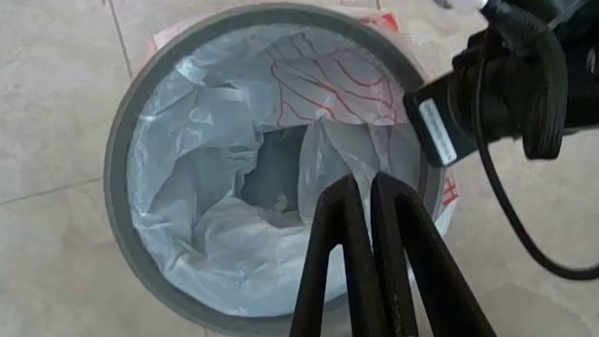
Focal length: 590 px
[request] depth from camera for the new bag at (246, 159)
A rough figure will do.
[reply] About 59 centimetres from the camera.
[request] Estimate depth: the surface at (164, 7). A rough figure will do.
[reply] 69 centimetres, roughly.
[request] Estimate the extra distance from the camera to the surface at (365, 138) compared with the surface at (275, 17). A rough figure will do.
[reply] By about 8 centimetres.
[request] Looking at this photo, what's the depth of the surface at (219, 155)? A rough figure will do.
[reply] Somewhere near 54 centimetres.
